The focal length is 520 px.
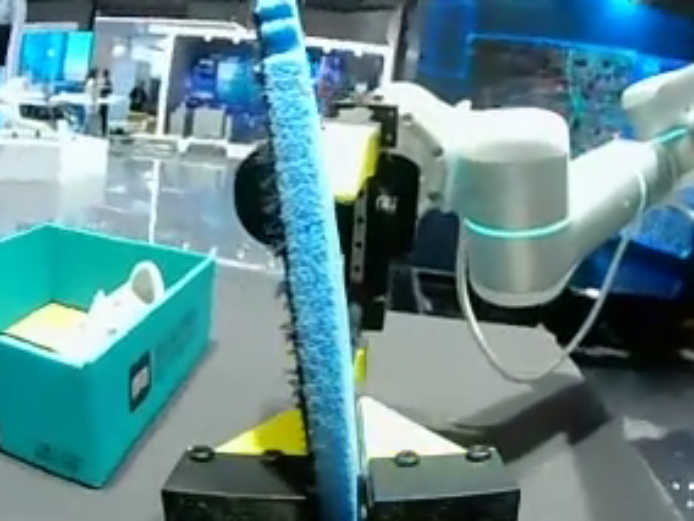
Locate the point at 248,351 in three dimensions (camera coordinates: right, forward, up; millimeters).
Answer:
(-150, 770, -138)

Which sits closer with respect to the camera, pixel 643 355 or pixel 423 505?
pixel 423 505

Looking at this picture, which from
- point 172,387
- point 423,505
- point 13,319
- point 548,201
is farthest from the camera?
point 13,319

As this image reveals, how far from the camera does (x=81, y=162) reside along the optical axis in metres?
5.14

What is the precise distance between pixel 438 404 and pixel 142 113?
701.0 cm

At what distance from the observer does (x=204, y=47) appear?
21.444ft

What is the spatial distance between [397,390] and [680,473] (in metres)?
1.74

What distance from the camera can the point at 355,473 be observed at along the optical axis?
8.5 centimetres

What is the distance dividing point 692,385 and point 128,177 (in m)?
5.71

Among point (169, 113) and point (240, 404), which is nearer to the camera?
point (240, 404)

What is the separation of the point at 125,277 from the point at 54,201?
436.5 centimetres

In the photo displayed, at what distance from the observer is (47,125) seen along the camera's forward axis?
17.373 ft

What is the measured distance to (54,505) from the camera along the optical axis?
0.39 m

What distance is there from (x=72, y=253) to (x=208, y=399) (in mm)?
339

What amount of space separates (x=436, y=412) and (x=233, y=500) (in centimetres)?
63.0

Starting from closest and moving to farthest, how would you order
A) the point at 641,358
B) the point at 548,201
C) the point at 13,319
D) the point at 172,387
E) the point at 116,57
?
the point at 548,201 → the point at 172,387 → the point at 13,319 → the point at 641,358 → the point at 116,57

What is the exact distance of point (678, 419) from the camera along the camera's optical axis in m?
2.08

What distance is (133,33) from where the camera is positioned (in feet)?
20.97

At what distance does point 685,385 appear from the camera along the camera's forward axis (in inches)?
96.12

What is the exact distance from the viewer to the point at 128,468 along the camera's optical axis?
46.5 centimetres

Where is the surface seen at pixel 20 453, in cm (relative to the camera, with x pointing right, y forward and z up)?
(-32.6, 41.9, -20.1)

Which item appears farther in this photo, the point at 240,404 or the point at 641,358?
the point at 641,358

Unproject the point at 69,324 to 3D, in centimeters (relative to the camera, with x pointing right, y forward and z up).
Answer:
(-42.6, 71.5, -10.6)
